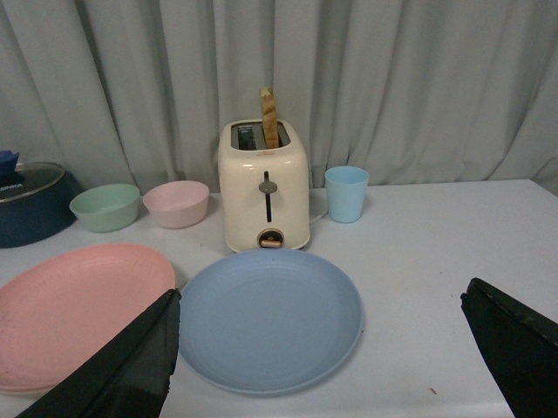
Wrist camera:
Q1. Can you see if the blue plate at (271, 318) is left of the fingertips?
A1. Yes

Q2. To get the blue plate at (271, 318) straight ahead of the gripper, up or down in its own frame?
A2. Down

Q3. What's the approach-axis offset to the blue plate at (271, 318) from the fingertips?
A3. 23.2 cm

